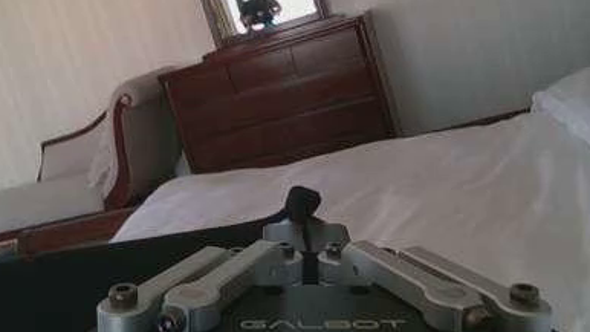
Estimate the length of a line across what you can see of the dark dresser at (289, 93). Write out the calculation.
Physical span ≈ 112.1 cm
Edge pixels: (176, 122), (379, 72)
Span in pixels = √((379 − 176)² + (122 − 72)²) = 209 px
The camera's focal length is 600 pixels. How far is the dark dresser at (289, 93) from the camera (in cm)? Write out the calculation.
Depth = focal length × physical span / span in pixels = 600 × 112.1 / 209 = 321.8 cm
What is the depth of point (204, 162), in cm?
327.5
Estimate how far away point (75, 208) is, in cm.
323.6
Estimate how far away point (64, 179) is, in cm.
367.6
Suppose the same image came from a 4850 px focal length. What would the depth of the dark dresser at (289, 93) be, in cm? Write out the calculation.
Depth = focal length × physical span / span in pixels = 4850 × 112.1 / 209 = 2601.4 cm
